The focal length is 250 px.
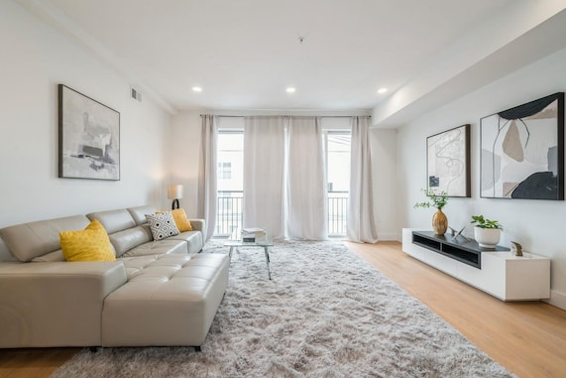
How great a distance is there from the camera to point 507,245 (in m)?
2.88

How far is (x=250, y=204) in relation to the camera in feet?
16.5

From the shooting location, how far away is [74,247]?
179cm

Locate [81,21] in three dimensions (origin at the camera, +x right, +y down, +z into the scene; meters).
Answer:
(-1.94, -1.60, 2.28)

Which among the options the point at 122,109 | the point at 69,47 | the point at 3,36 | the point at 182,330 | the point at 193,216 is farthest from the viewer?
the point at 193,216

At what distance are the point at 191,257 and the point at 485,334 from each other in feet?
8.17

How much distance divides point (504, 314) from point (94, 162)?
438 centimetres

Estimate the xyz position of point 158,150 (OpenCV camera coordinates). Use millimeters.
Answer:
(-2312, -707, 4411)

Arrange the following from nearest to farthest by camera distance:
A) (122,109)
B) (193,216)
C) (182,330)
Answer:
(182,330) → (122,109) → (193,216)

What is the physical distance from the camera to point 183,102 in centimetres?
455

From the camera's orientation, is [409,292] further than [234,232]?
No

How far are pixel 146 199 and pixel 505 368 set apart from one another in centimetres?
452

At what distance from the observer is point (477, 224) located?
9.88ft

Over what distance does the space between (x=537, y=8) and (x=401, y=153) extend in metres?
3.27

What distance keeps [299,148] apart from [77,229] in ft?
12.8

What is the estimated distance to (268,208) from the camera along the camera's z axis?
5076mm

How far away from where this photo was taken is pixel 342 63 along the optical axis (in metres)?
3.22

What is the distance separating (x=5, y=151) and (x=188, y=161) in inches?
126

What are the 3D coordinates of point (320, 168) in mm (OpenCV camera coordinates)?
(750, -422, 5114)

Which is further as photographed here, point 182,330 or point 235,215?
point 235,215

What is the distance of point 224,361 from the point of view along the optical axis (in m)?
1.48

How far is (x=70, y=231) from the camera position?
188 centimetres

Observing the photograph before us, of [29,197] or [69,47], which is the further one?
[69,47]
